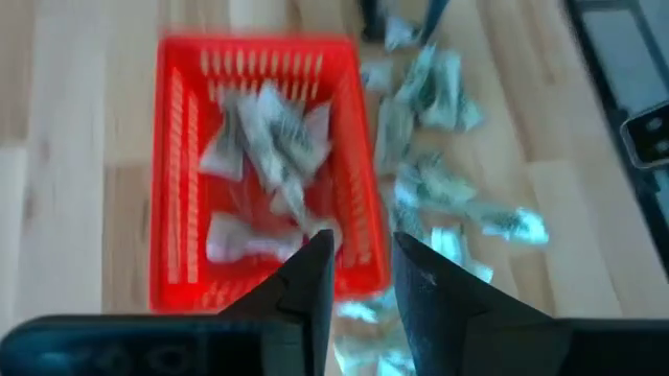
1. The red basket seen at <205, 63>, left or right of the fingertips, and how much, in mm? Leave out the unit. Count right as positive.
-92
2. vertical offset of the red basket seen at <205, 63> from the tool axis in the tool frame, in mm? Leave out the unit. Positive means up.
59
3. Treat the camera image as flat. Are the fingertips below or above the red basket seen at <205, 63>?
below
